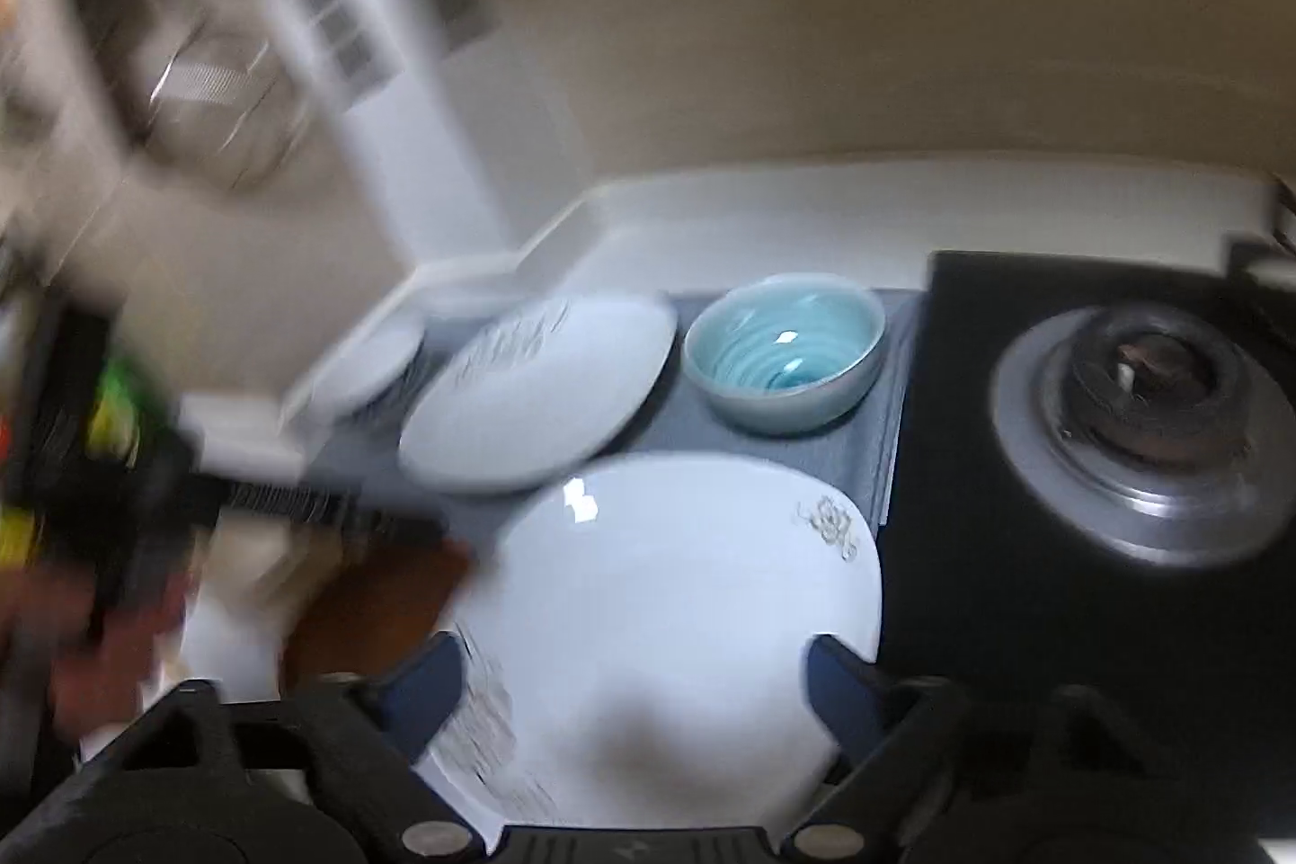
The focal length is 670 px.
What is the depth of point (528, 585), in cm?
35.3
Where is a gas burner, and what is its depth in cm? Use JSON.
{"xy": [1136, 421], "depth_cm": 25.1}
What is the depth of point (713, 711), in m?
0.28
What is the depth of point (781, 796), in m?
0.23
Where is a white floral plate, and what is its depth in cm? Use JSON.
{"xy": [546, 384], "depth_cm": 49.9}
